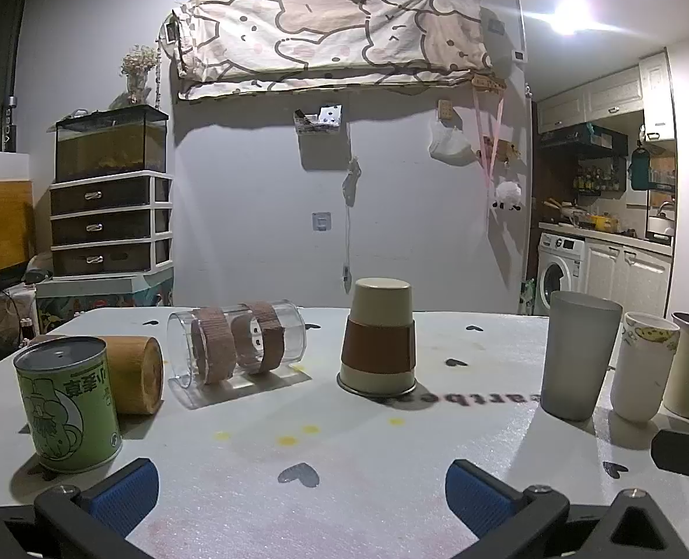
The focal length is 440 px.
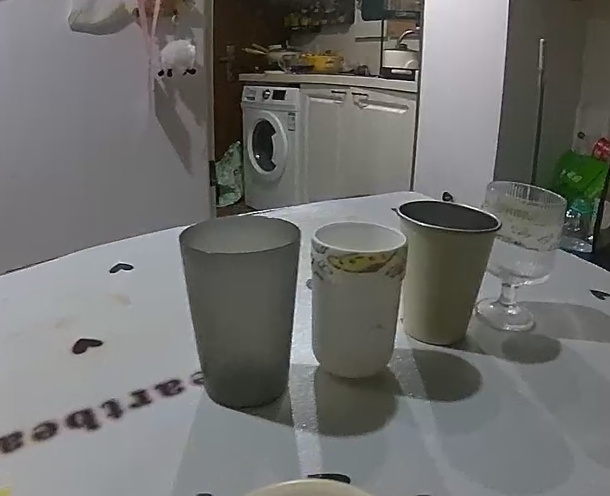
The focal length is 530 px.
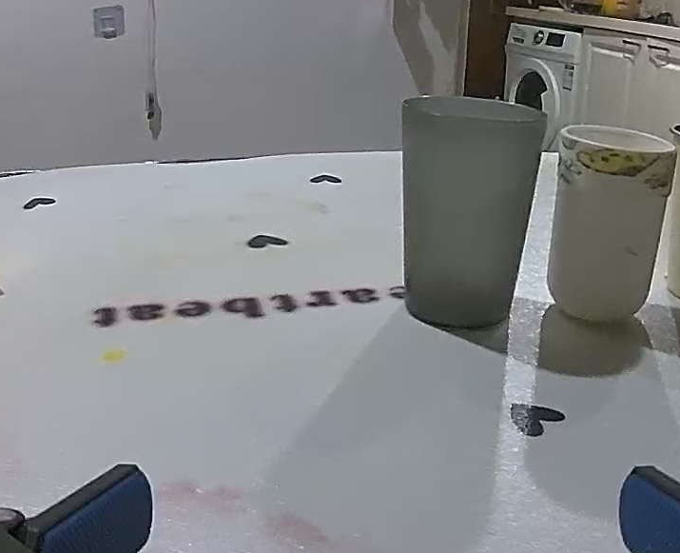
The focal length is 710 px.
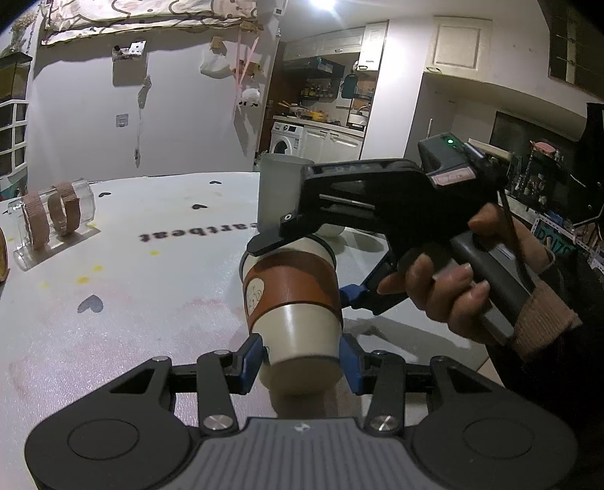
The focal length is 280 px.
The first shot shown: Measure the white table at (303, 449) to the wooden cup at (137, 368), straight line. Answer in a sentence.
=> They're about 15.0 centimeters apart.
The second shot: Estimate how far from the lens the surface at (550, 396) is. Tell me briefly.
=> 35.1 centimeters or so.
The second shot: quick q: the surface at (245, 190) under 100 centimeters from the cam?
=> No.
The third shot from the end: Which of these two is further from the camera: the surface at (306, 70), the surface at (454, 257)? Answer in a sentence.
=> The surface at (306, 70) is farther.
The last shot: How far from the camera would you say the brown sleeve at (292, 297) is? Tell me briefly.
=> Close to 15.4 centimeters.
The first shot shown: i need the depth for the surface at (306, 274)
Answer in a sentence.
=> It's about 133.9 centimeters away.
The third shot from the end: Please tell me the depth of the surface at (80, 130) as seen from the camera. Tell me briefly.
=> 112.5 centimeters.
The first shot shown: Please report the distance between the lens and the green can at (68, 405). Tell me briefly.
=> Close to 24.0 centimeters.
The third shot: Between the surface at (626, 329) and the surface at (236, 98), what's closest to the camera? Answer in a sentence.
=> That's the surface at (626, 329).
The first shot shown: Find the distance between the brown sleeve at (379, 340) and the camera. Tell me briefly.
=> Roughly 40.6 centimeters.
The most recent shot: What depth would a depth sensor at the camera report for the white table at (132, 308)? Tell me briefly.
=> Around 22.4 centimeters.
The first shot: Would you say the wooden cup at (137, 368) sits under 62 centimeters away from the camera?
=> Yes.
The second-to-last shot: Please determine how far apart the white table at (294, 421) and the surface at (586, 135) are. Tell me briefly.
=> ~22.4 centimeters
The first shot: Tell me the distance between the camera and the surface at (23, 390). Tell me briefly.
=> Somewhere near 23.4 centimeters.
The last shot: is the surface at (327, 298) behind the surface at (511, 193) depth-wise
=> No.
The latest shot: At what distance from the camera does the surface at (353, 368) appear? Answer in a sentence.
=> That's 10.8 centimeters.
